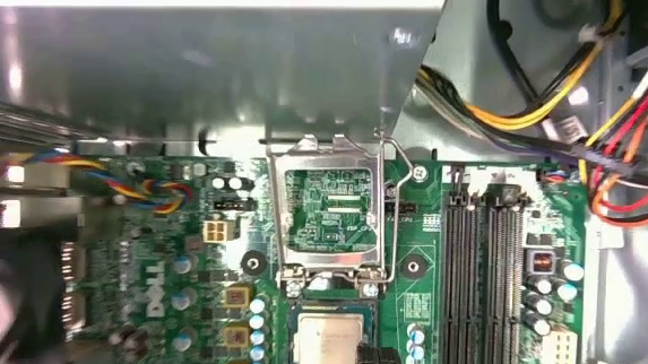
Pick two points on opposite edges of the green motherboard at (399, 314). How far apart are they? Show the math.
Physical size: about 23.9 cm
Opposite edges: (87, 314), (580, 314)
Apparent size = 580 - 87 = 493 px
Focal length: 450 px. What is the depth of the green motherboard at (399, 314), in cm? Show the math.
Distance from the camera = focal length * physical size / apparent size = 450 * 23.9 / 493 = 21.8 cm
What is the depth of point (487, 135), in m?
0.20
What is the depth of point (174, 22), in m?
0.07
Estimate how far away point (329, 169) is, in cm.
20.0
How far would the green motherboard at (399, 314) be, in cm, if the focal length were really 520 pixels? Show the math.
Distance from the camera = focal length * physical size / apparent size = 520 * 23.9 / 493 = 25.2 cm
